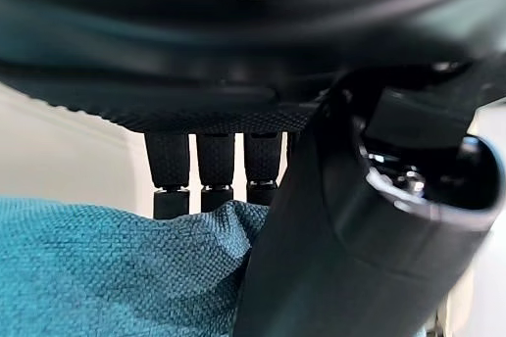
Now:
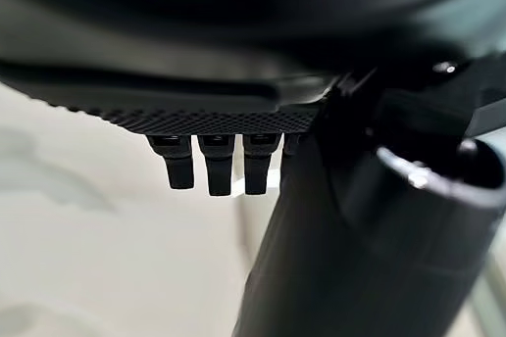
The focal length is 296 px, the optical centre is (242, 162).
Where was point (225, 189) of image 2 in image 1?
on the gripper
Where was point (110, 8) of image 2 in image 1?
on the gripper
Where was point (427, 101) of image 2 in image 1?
on the gripper
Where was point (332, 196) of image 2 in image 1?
on the gripper
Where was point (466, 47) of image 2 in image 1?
on the gripper
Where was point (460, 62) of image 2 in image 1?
on the gripper
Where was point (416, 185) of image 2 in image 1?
moved
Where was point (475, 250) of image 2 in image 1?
on the gripper
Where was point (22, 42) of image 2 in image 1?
on the gripper
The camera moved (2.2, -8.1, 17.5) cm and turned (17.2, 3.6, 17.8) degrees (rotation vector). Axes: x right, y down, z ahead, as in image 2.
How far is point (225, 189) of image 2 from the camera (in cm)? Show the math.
Same point in image 1: it moves with the camera, so can't triangulate
Depth by eye ≈ 16.4 cm
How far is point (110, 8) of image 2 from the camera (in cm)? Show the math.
Same point in image 1: it moves with the camera, so can't triangulate
Depth by eye ≈ 5.2 cm
